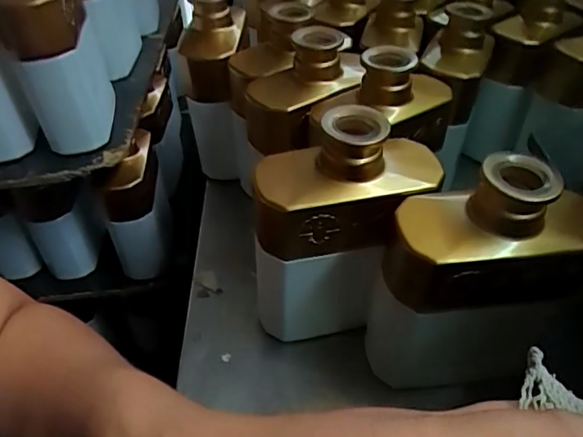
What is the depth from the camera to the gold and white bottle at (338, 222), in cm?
32.8
